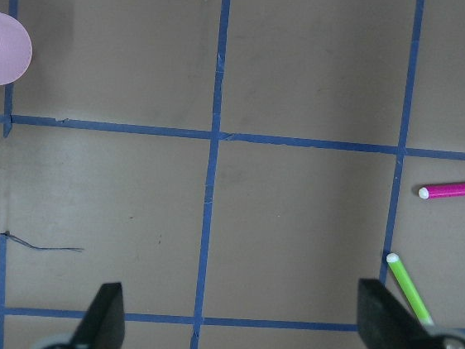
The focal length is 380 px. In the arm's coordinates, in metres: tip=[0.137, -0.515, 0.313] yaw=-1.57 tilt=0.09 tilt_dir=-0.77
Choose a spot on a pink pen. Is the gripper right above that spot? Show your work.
Pink pen: at (451, 189)
Where the gripper would land: (203, 186)
Offset right in the image ~ 0.312 m
Offset up in the image ~ -0.013 m
Image right, in the arm's axes = (cos(yaw), sin(yaw)) = (cos(-1.57), sin(-1.57)) = (0.001, -1.000)
Image up, in the arm's axes = (-sin(yaw), cos(yaw)) = (1.000, 0.001)
Move = offset right * image right + offset up * image up = 0.312 * (0.001, -1.000) + (-0.013) * (1.000, 0.001) = (-0.013, -0.312) m
Target = tip + move = (0.137, -0.515) + (-0.013, -0.312) = (0.124, -0.827) m
Distance to move = sqrt((-0.013)**2 + (-0.312)**2) = 0.312 m
Lined up (within 0.02 m)? 0.312 >= 0.02, so no
